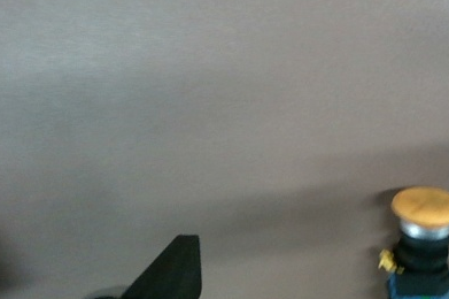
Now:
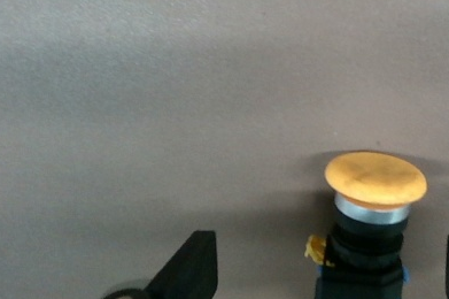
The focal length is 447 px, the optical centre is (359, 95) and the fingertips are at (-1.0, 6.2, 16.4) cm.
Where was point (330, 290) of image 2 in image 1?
[401, 288]
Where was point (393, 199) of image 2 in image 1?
[442, 221]
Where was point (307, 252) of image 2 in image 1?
[381, 262]
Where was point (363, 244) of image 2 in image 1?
[422, 254]
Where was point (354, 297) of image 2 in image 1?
[419, 291]
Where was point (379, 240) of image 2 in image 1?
[433, 251]
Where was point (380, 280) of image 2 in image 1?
[435, 278]
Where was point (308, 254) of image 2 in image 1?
[381, 265]
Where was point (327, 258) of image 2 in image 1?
[397, 265]
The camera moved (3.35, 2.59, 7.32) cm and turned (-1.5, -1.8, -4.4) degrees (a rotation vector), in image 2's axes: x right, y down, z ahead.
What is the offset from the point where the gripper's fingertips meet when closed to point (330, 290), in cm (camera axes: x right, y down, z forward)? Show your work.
Match in image 1: (401, 288)
Lens distortion: small
Corrected for the turn = (401, 288) rotated by (1.5, 1.8, 4.4) degrees = (400, 278)
Shift in x = 400 - 330 = 70 px
Pixels from centre = 400 - 359 = 41 px
Depth = (focal length · move right - pixels from centre · move ahead) / shift = (447 · 3.35 - 41 · 7.32) / 70 = (1497.45 - 300.12) / 70 = 1197.33 / 70 = 17.1 cm
Right of the camera = (x - centre x) · depth / focal length = (330 - 359) · 17.1 / 447 = -1.1 cm
Down from the camera = (y - centre y) · depth / focal length = (290 - 95) · 17.1 / 447 = 7.5 cm
Offset = (right, down, depth) - fingertips = (-1.1, 7.5, 17.1) - (-1.0, 6.2, 16.4) = (-0.1, 1.3, 0.7) cm
Between the fingers? maybe
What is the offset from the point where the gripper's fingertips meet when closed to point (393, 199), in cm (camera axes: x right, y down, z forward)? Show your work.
Match in image 1: (442, 221)
Lens distortion: small
Corrected for the turn = (442, 221) rotated by (1.5, 1.8, 4.4) degrees = (446, 216)
Shift in x = 446 - 393 = 53 px
Pixels from centre = 446 - 359 = 87 px
Depth = (focal length · move right - pixels from centre · move ahead) / shift = (447 · 3.35 - 87 · 7.32) / 53 = (1497.45 - 636.84) / 53 = 860.61 / 53 = 16.2 cm
Right of the camera = (x - centre x) · depth / focal length = (393 - 359) · 16.2 / 447 = 1.2 cm
Down from the camera = (y - centre y) · depth / focal length = (199 - 95) · 16.2 / 447 = 3.8 cm
Offset = (right, down, depth) - fingertips = (1.2, 3.8, 16.2) - (-1.0, 6.2, 16.4) = (2.2, -2.4, -0.2) cm
Between the fingers? no
